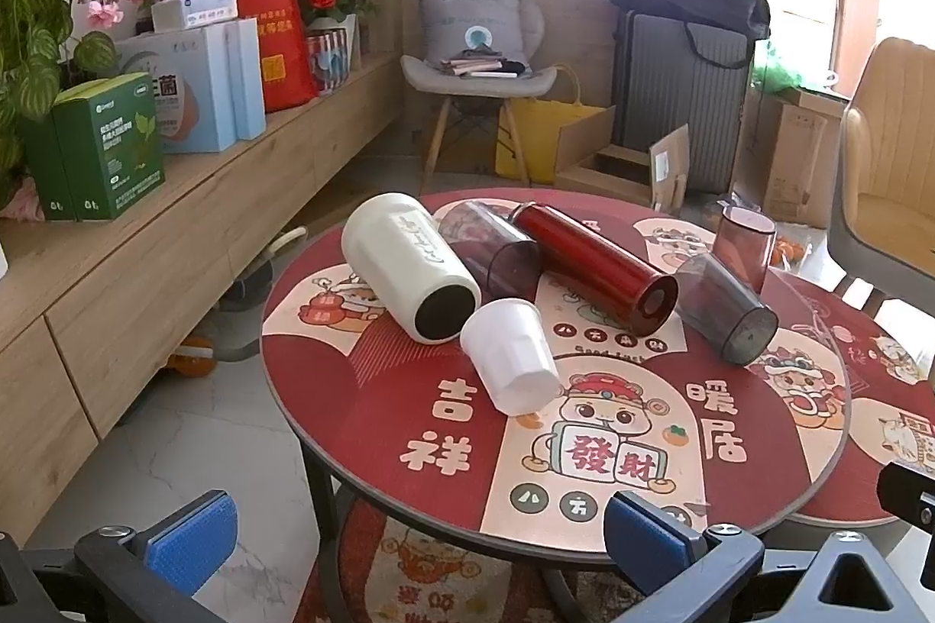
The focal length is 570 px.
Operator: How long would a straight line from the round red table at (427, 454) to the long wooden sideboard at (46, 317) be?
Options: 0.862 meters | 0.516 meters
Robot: 0.516 meters
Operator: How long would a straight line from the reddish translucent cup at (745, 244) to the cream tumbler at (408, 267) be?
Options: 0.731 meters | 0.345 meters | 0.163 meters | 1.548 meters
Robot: 0.345 meters
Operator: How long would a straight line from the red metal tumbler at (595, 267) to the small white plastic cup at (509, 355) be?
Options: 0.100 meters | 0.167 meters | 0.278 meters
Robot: 0.167 meters
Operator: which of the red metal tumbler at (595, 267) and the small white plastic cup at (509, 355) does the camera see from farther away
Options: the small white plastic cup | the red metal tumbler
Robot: the red metal tumbler
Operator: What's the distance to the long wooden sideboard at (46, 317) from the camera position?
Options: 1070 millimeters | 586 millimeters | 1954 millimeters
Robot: 586 millimeters
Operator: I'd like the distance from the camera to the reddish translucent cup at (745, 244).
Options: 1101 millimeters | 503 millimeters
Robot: 503 millimeters
